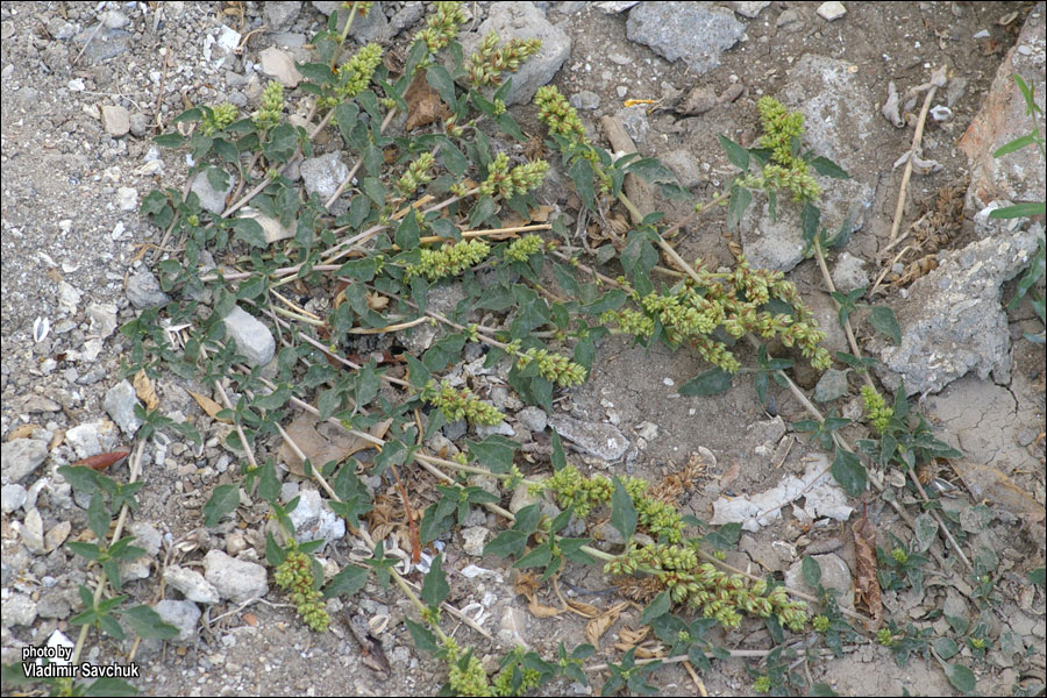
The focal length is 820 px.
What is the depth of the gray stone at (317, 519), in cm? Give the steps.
Edges: (290, 519), (343, 519)
Actual size ≈ 20.9 cm
Size in pixels = 343 - 290 = 53 px
Depth = focal length · actual size / size in pixels = 820 · 20.9 / 53 = 323.4 cm
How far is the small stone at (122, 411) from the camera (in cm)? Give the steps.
Edges: (110, 388), (139, 428)
Actual size ≈ 19.1 cm
Size in pixels = √((139 - 110)² + (428 - 388)²) = 49 px
Depth = focal length · actual size / size in pixels = 820 · 19.1 / 49 = 319.6 cm
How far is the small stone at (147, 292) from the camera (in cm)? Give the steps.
Edges: (126, 296), (168, 296)
Actual size ≈ 17.1 cm
Size in pixels = 168 - 126 = 42 px
Depth = focal length · actual size / size in pixels = 820 · 17.1 / 42 = 333.9 cm
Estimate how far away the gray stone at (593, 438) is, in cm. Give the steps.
Edges: (548, 419), (626, 450)
Actual size ≈ 35.8 cm
Size in pixels = √((626 - 548)² + (450 - 419)²) = 84 px
Depth = focal length · actual size / size in pixels = 820 · 35.8 / 84 = 349.5 cm
